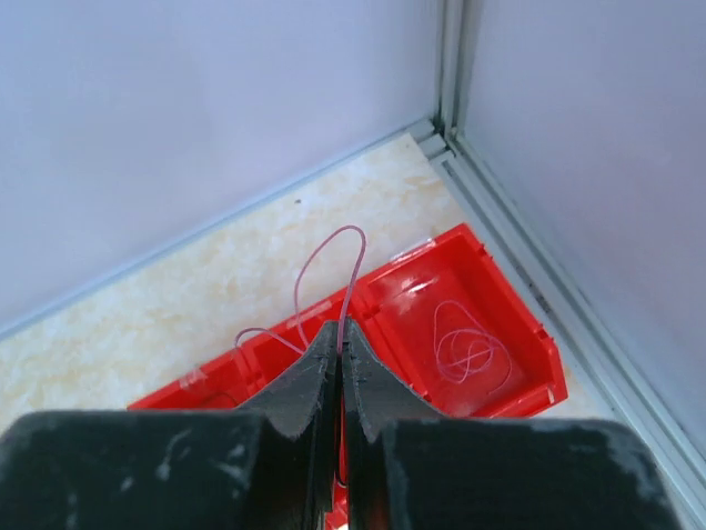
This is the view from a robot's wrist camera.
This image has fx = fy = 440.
Tell me how far into the scene the spot at column 200, row 143 sits, measured from the camera. (Unit: mm) 442 millimetres
The spot at column 135, row 236 — depth? (Unit: mm) 512 millimetres
Find the depth of the spot at column 225, row 100. (Unit: mm) 413 millimetres
distance from camera to the spot at column 452, row 82? (Unit: mm) 507 millimetres
Is the spot at column 313, row 190 located more distant from the camera compared to the spot at column 50, row 50? yes
is the camera less than 700 millimetres away from the spot at column 597, row 249 yes
The spot at column 200, row 143 is how far from the spot at column 50, row 50? (Unit: mm) 149 millimetres
How far is the spot at column 313, row 190 located from the spot at column 452, row 82? (Unit: mm) 207 millimetres
